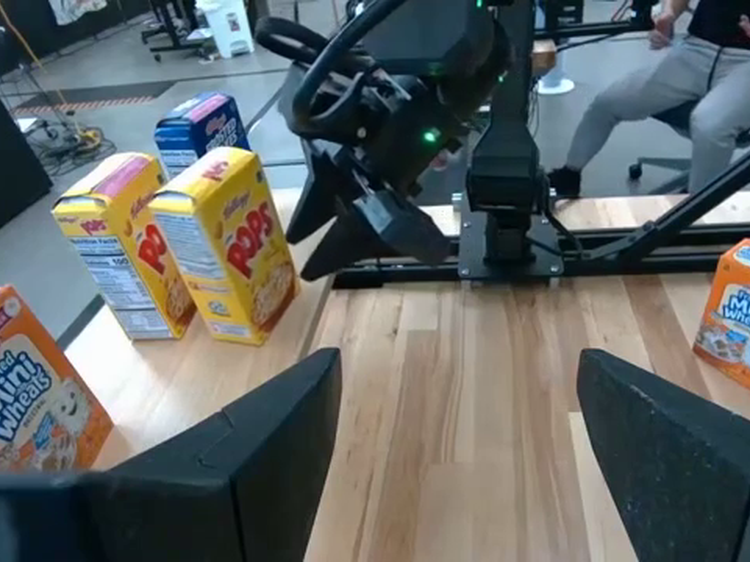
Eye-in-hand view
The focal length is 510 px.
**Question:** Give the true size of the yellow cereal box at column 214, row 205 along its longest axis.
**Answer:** 13.1 centimeters

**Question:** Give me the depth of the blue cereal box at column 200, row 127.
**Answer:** 42.9 centimeters

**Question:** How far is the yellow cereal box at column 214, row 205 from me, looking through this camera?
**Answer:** 31.8 centimeters

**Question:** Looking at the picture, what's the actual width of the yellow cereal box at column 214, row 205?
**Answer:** 7.7 centimeters

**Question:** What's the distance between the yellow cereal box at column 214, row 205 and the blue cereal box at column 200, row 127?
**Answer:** 15.0 centimeters

